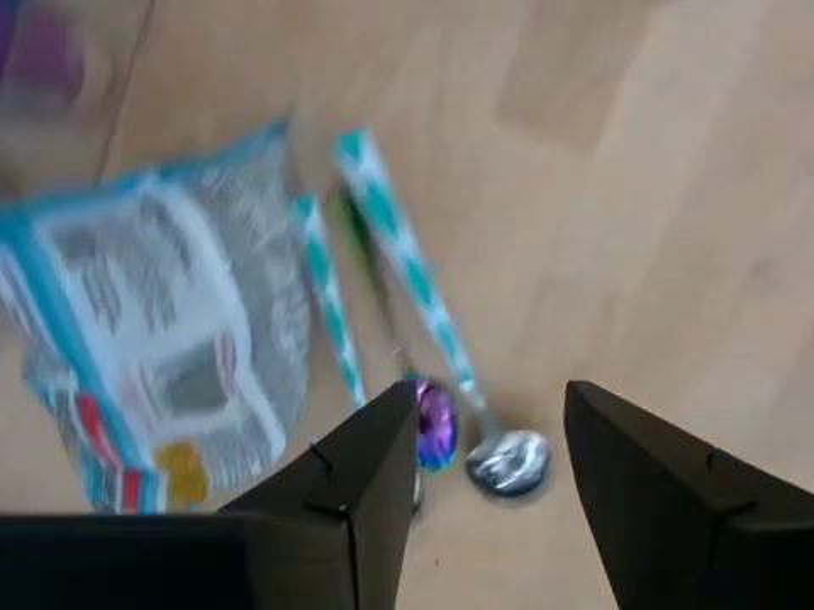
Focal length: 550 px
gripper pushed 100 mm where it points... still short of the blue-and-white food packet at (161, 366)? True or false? false
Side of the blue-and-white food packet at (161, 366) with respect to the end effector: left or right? My answer: left.
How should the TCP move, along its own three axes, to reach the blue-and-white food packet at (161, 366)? It's 99 mm left, 24 mm down and 62 mm forward in the gripper's frame.
